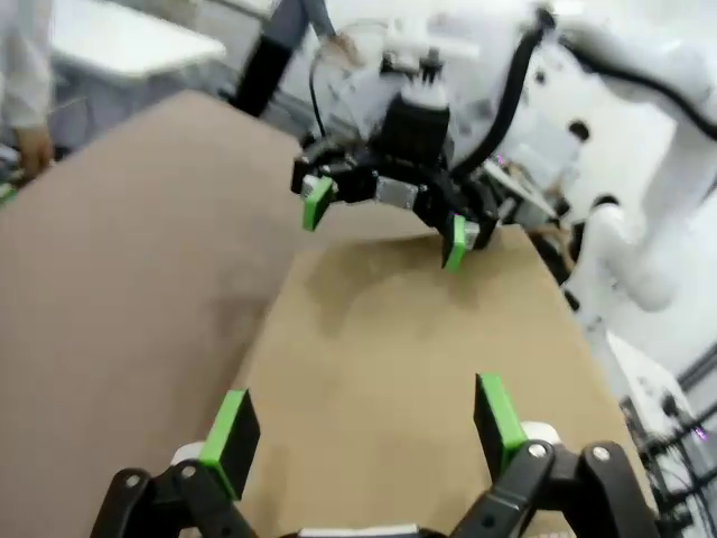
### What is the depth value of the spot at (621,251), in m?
0.594 m

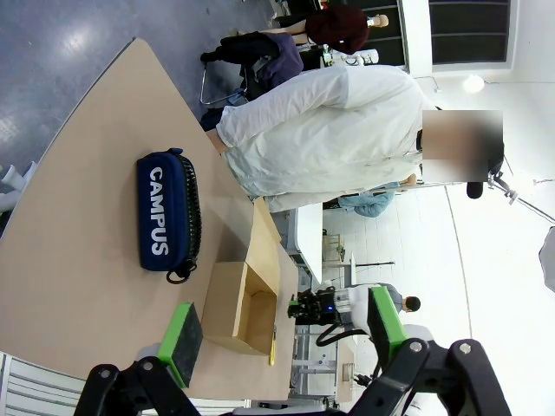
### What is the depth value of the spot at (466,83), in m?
4.478 m

